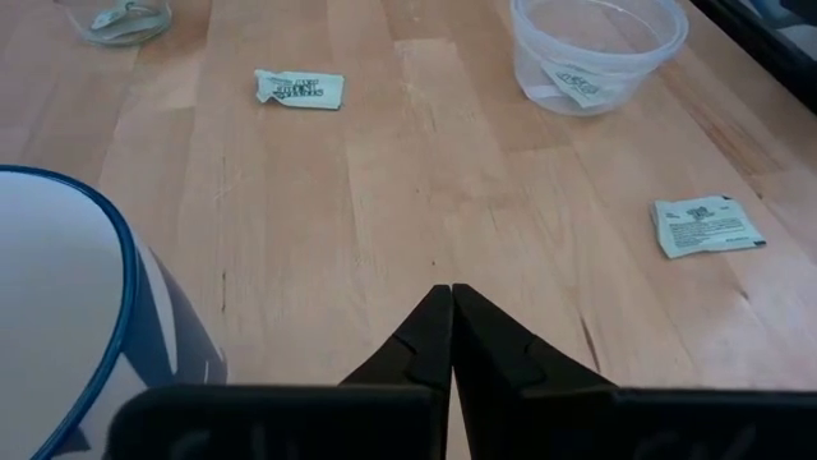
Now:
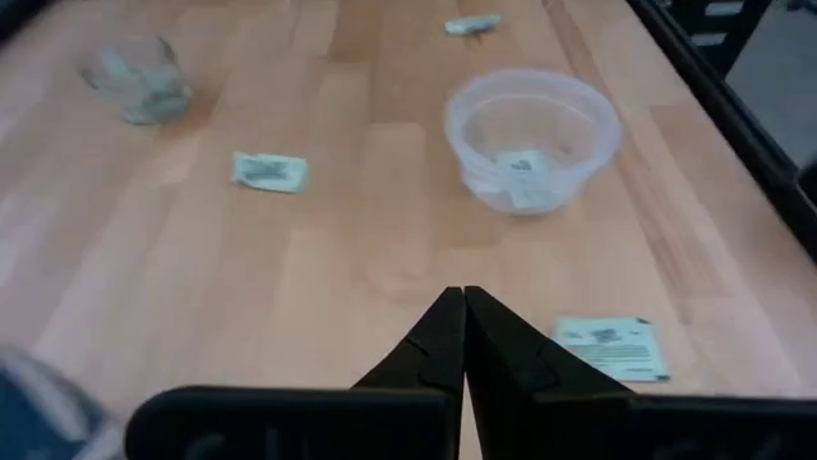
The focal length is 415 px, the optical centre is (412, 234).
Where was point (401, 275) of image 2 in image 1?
[485, 179]
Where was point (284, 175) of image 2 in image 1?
[319, 92]
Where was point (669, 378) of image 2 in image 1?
[765, 243]
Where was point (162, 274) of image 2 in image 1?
[205, 204]
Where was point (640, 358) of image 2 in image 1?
[735, 228]
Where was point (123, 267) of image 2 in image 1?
[150, 202]
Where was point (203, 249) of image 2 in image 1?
[247, 174]
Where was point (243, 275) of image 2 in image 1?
[307, 196]
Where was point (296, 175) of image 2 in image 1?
[334, 92]
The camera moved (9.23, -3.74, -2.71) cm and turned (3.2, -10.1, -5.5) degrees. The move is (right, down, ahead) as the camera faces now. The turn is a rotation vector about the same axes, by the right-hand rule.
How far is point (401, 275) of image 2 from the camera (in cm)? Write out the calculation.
Match in image 1: (485, 179)
Lens distortion: small
Corrected for the turn = (485, 179) rotated by (-3.2, 10.1, 5.5) degrees = (567, 211)
Disparity in x = 567 − 401 = 166 px
Pixels from centre = 567 − 412 = 155 px
Depth = (focal length × move right − pixels from centre × move ahead) ÷ disparity = (415 × 9.23 − 155 × (-2.71)) ÷ 166 = (3830.45 − (-420.05)) ÷ 166 = 4250.5 ÷ 166 = 25.6 cm
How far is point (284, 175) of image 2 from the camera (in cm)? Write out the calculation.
Match in image 1: (319, 92)
Lens distortion: small
Corrected for the turn = (319, 92) rotated by (-3.2, 10.1, 5.5) degrees = (407, 116)
Disparity in x = 407 − 284 = 123 px
Pixels from centre = 407 − 412 = -5 px
Depth = (focal length × move right − pixels from centre × move ahead) ÷ disparity = (415 × 9.23 − (-5) × (-2.71)) ÷ 123 = (3830.45 − 13.55) ÷ 123 = 3816.9 ÷ 123 = 31.0 cm
